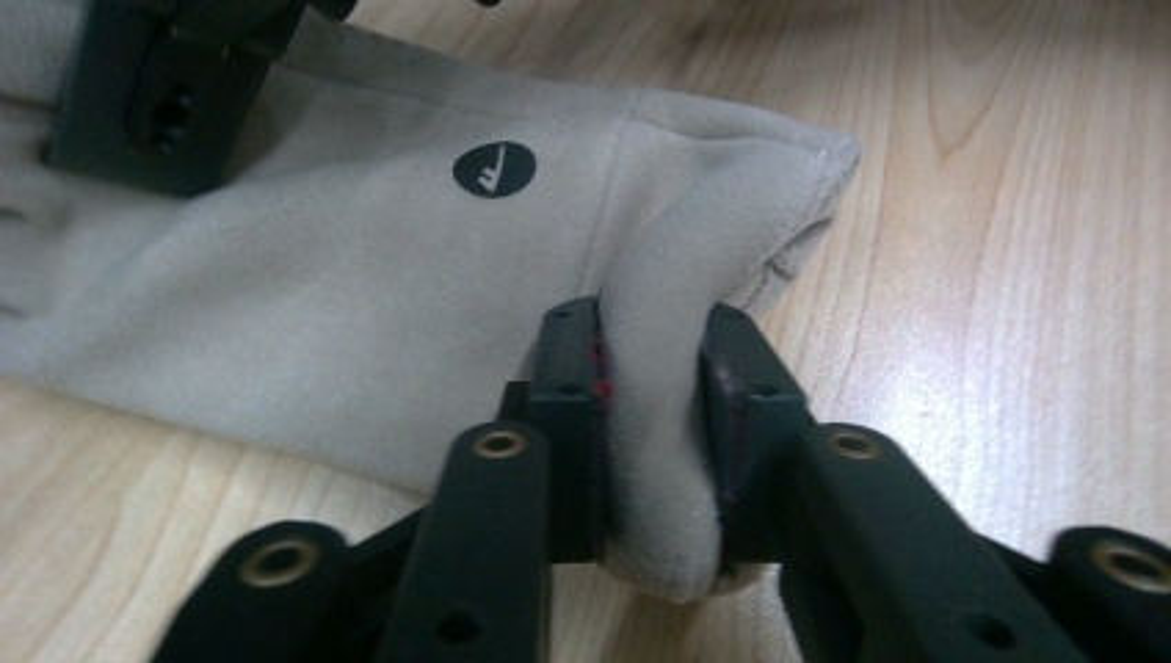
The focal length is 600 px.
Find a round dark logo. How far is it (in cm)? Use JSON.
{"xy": [492, 172], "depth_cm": 12.7}
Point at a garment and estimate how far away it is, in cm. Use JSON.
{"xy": [294, 310], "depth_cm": 11.1}
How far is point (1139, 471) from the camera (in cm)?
10.1
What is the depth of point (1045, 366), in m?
0.111
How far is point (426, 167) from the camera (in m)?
0.127
